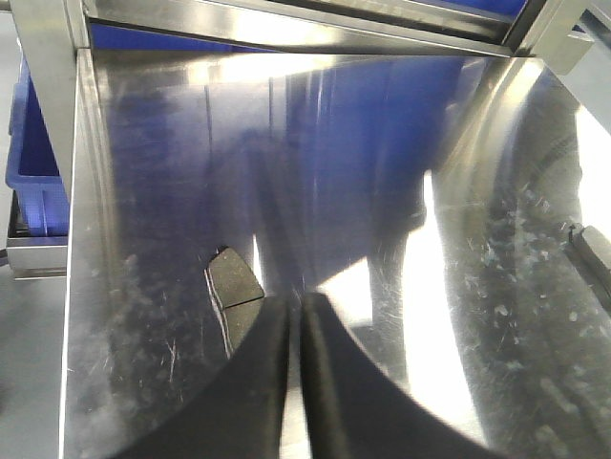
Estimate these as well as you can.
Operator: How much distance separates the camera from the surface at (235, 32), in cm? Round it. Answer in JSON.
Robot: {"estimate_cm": 55}
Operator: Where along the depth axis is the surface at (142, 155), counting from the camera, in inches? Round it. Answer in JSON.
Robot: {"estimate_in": 17}
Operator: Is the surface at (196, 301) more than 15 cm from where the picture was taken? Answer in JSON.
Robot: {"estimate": true}
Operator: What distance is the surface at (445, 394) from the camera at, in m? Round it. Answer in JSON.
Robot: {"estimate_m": 0.34}
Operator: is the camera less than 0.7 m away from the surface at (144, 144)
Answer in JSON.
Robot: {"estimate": true}
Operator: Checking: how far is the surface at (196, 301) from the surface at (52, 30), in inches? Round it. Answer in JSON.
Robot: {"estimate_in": 13}
